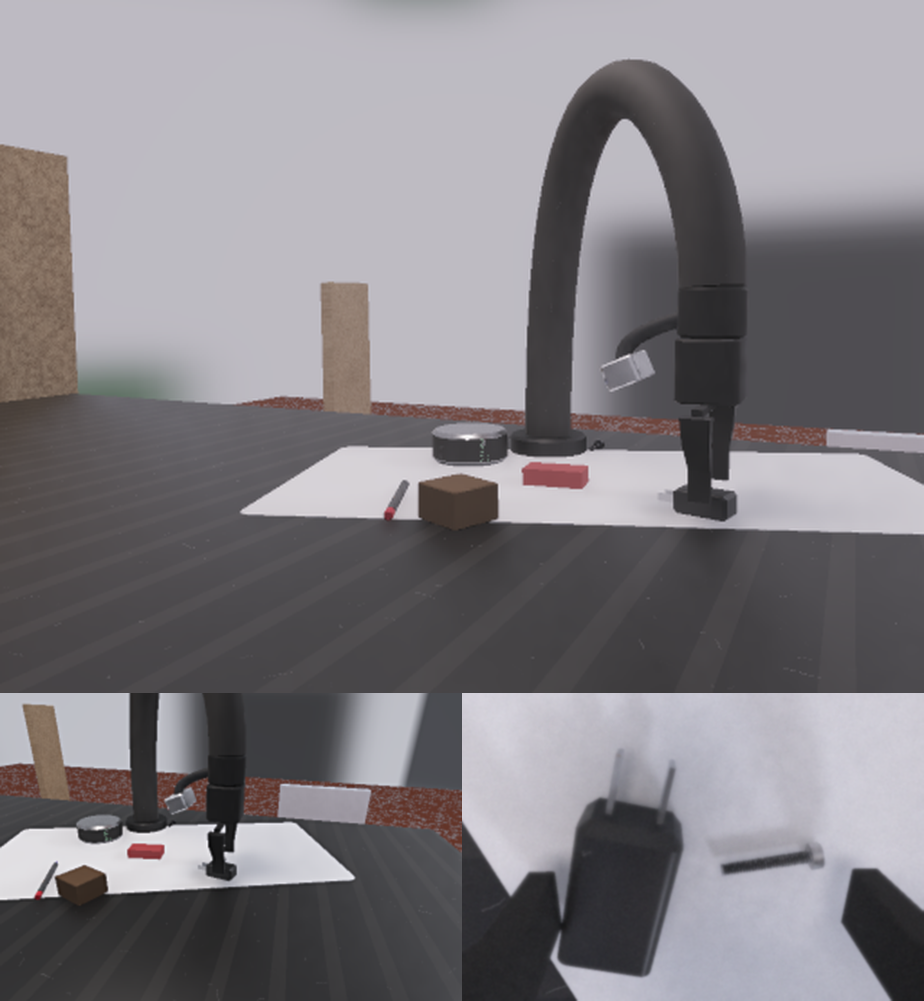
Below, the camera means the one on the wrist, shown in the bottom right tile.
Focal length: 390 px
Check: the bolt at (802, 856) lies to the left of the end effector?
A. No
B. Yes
A
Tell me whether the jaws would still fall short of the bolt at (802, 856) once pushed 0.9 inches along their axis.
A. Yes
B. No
B
